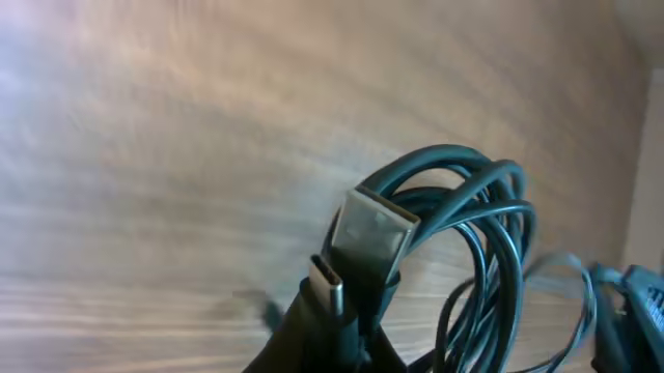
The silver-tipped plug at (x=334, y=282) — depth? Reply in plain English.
From the viewpoint of this photo, the silver-tipped plug at (x=334, y=282) is 78 mm away.
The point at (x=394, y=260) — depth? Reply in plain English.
From the viewpoint of this photo, the point at (x=394, y=260) is 84 mm away.
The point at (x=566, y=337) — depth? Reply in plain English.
From the viewpoint of this photo, the point at (x=566, y=337) is 568 mm away.
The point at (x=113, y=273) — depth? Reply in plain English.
From the viewpoint of this photo, the point at (x=113, y=273) is 193 mm away.
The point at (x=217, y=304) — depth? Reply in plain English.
From the viewpoint of this photo, the point at (x=217, y=304) is 228 mm away.
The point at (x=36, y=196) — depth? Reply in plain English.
From the viewpoint of this photo, the point at (x=36, y=196) is 171 mm away.
